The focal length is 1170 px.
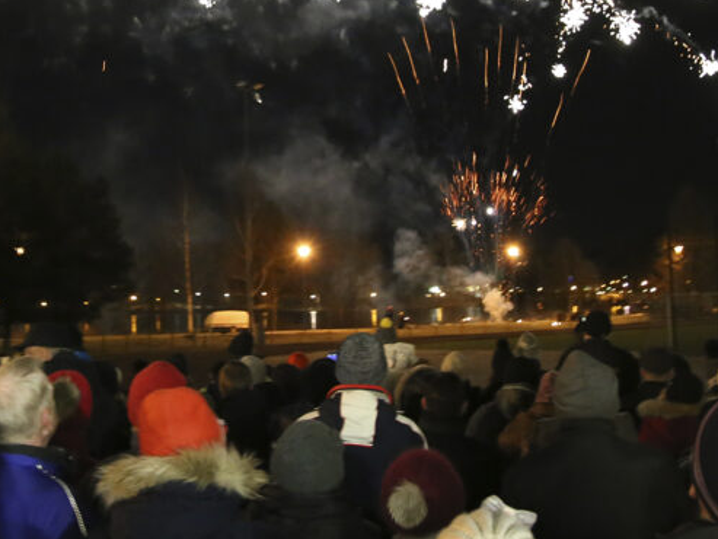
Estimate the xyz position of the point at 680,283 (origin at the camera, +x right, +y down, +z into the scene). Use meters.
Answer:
(21.77, 0.81, 81.07)

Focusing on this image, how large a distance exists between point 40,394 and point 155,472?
72 centimetres

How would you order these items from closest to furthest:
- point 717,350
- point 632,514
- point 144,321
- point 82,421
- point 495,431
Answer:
point 632,514
point 82,421
point 495,431
point 717,350
point 144,321

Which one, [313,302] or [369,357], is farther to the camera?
[313,302]

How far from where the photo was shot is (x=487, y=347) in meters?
38.6

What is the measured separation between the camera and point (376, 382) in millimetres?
6668

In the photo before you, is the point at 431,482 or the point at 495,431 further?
the point at 495,431

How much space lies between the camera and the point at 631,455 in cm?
506

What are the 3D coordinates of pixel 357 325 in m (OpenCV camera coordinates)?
(-0.12, 2.76, 59.42)

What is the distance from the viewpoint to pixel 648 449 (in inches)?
201

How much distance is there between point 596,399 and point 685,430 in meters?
1.83

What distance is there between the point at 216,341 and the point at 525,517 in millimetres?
47708

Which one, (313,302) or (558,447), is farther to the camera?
(313,302)

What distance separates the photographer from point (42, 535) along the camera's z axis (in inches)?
163

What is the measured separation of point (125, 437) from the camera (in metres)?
8.93

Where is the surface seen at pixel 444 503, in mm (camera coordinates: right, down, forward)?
(289, 791, 4123)

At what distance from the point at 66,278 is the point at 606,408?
4005cm

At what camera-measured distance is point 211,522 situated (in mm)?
3776

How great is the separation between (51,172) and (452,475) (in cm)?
4264

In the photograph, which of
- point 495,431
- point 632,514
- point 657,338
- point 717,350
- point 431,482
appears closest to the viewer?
point 431,482

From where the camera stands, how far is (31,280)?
43159 millimetres

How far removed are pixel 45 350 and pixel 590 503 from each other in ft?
18.5

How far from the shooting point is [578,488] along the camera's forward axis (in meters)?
5.04
